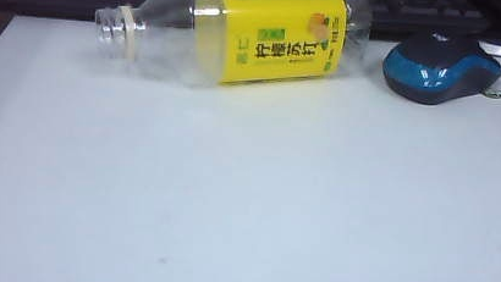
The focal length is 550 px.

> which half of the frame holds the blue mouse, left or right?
Right
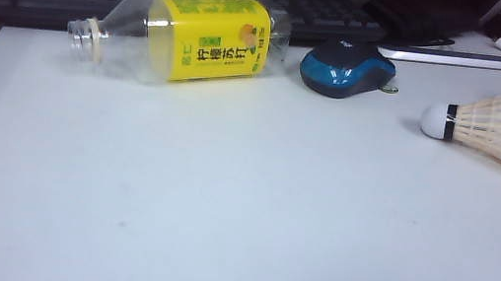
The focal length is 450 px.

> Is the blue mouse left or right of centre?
Right
